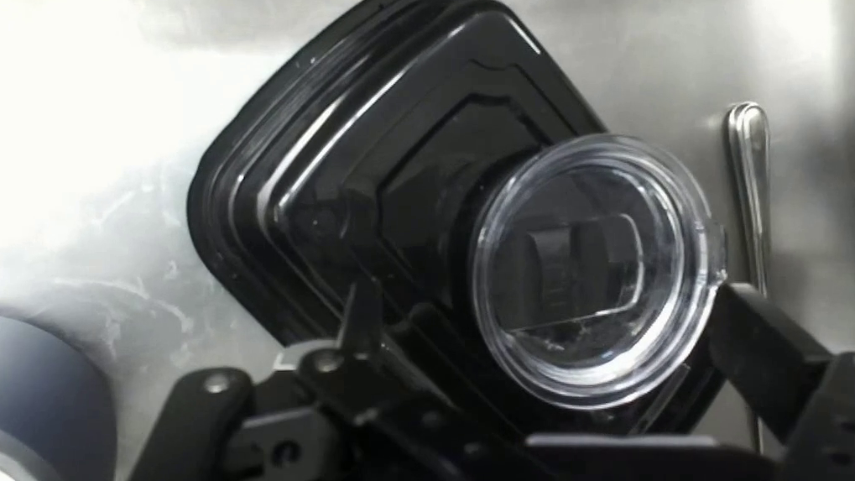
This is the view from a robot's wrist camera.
Question: How wide should I open the fingers to get around the round lid @ (596, 262)? Reply in plain English.
Answer: Measured across, the round lid @ (596, 262) comes to 86 mm.

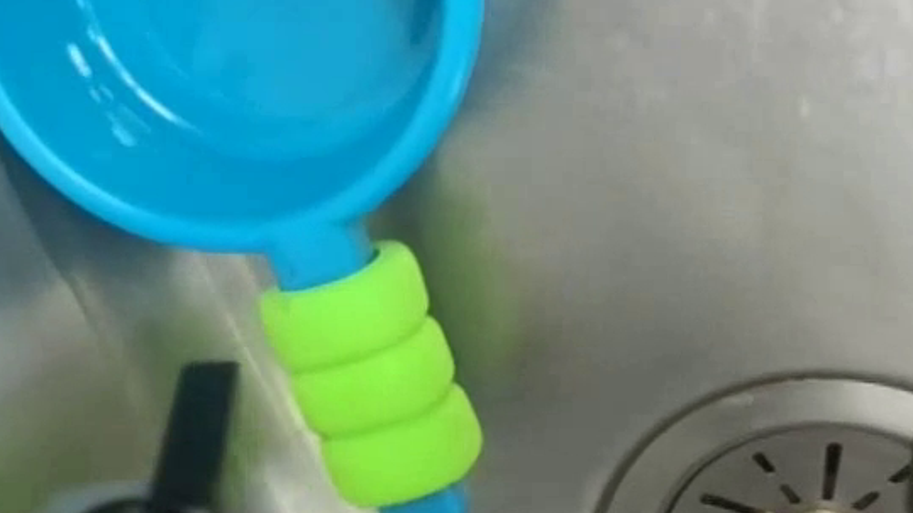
Question: How wide should I open the fingers to get around the bright green handle @ (351, 330)? Reply in plain English.
Answer: Measured across, the bright green handle @ (351, 330) comes to 35 mm.

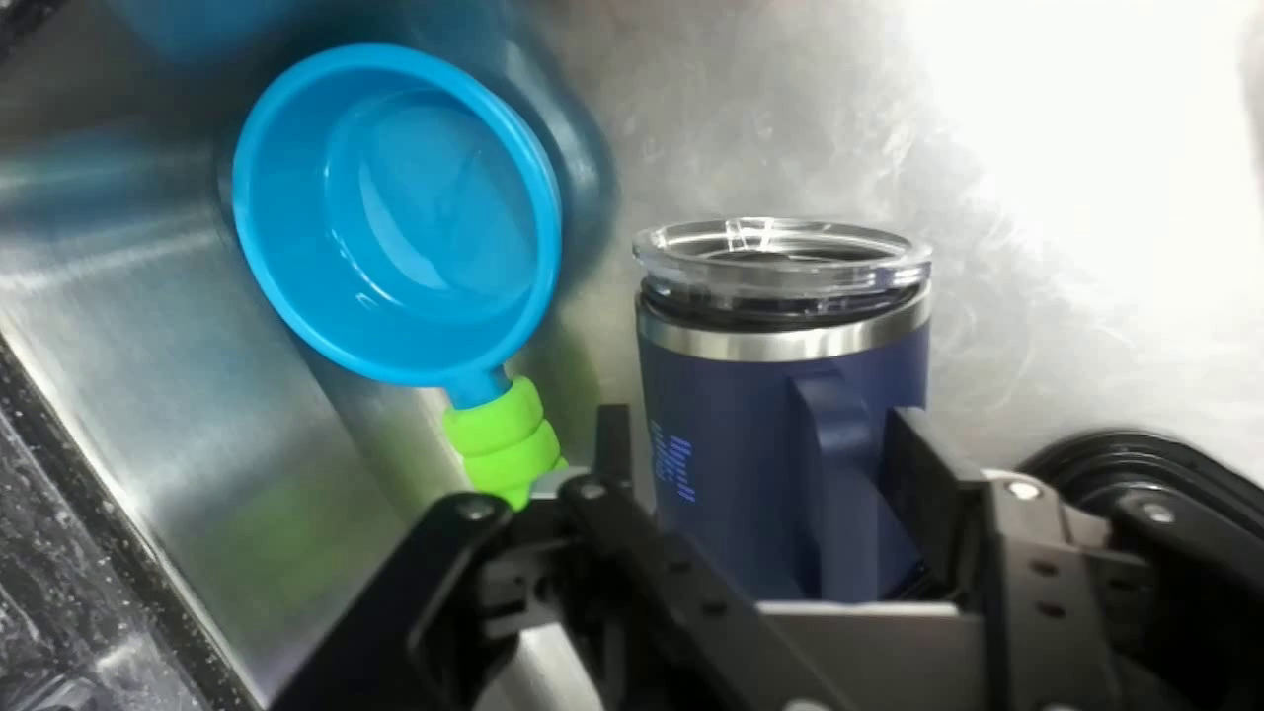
Question: How wide should I open the fingers to get around the light blue bowl @ (397, 210)? Reply in plain English.
Answer: Measured across, the light blue bowl @ (397, 210) comes to 119 mm.

